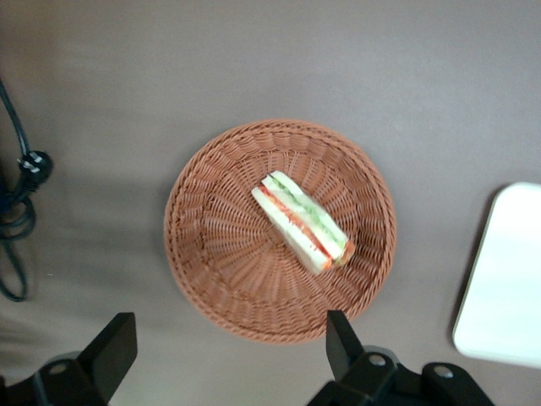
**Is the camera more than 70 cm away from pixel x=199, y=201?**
No

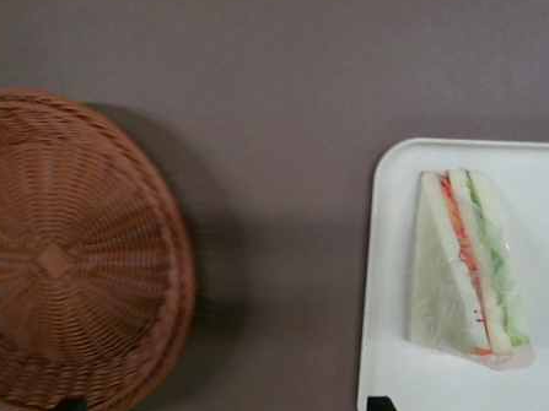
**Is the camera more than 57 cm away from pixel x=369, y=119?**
No

